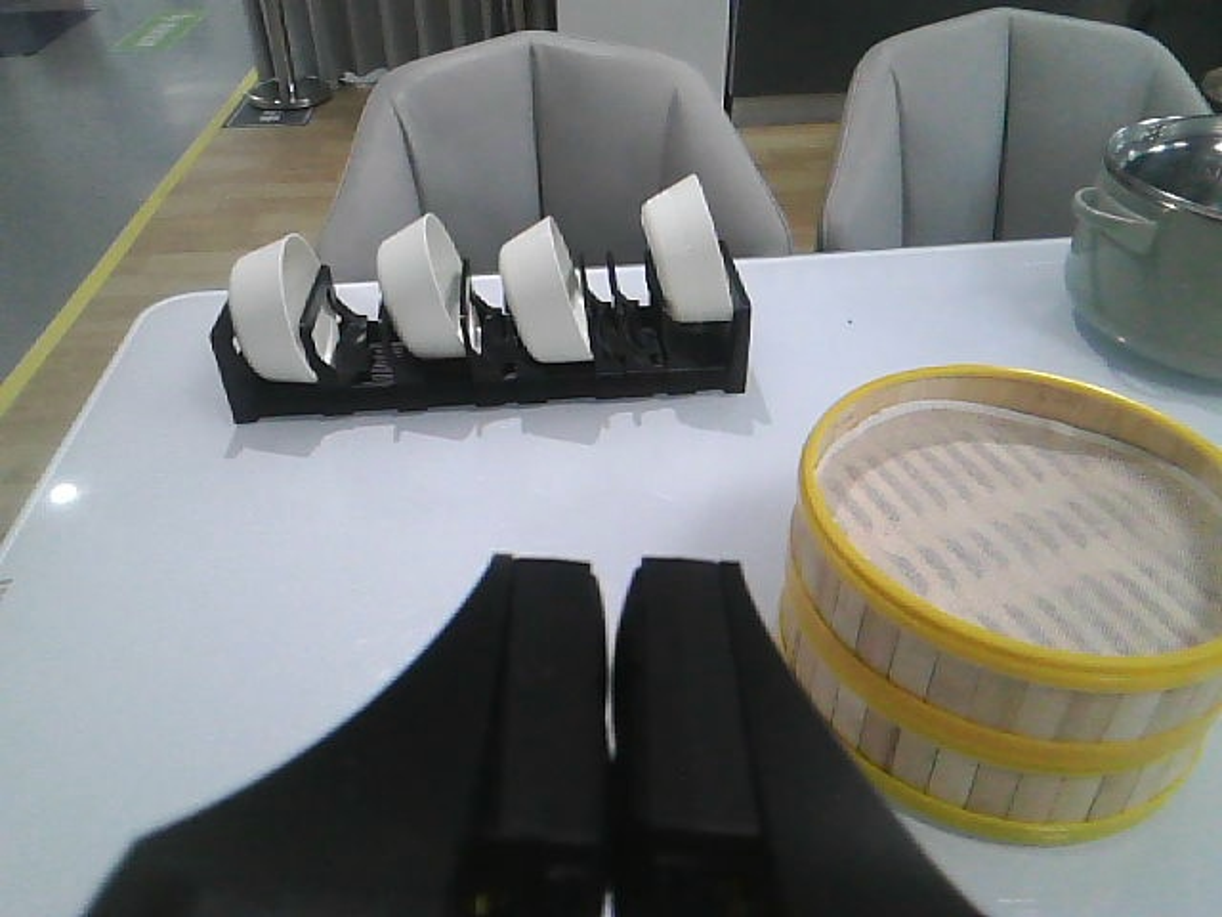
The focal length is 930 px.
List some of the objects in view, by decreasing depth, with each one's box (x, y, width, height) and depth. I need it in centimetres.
gray chair: [819, 8, 390, 242], 106.3 cm
gray chair: [319, 32, 473, 249], 99.0 cm
black dish rack: [210, 243, 540, 181], 75.4 cm
gray metal pot: [1065, 115, 157, 265], 71.1 cm
white cup: [376, 214, 90, 145], 68.9 cm
white cup: [642, 174, 91, 149], 68.3 cm
white cup: [229, 233, 111, 149], 68.1 cm
white cup: [498, 218, 96, 145], 67.9 cm
round yellow-rimmed basket: [787, 367, 435, 475], 45.1 cm
round yellow-rimmed basket: [779, 573, 426, 271], 42.8 cm

